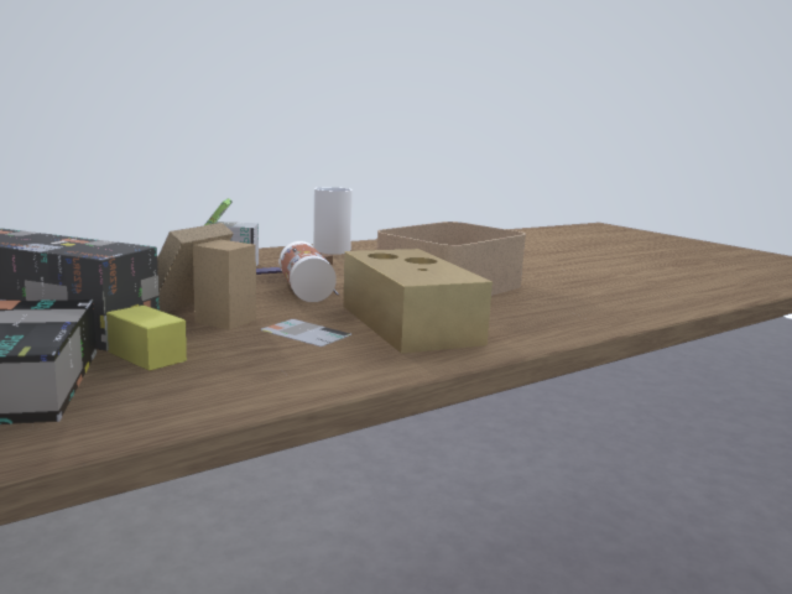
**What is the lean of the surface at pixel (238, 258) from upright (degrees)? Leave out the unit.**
0

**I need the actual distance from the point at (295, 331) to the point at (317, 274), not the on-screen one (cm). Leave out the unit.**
13.2

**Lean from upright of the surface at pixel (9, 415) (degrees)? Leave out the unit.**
0

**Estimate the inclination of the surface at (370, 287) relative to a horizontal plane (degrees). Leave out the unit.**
90

